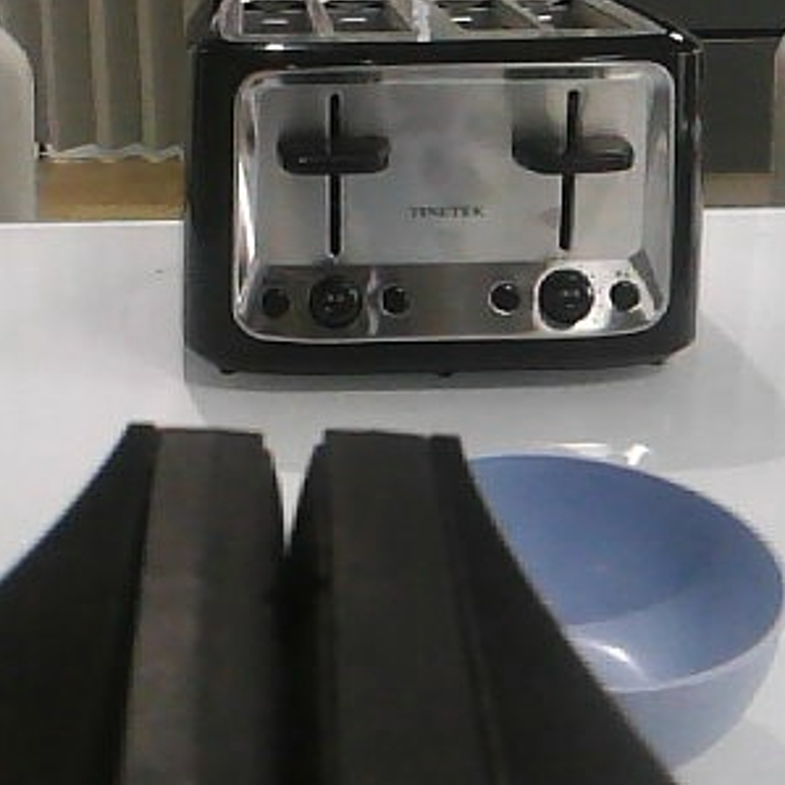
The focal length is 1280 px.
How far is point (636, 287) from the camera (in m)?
0.646
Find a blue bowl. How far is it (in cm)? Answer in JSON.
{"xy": [634, 592], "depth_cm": 44.3}
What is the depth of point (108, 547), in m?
0.094
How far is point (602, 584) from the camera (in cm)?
44.9
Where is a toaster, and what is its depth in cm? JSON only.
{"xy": [442, 179], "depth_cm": 63.0}
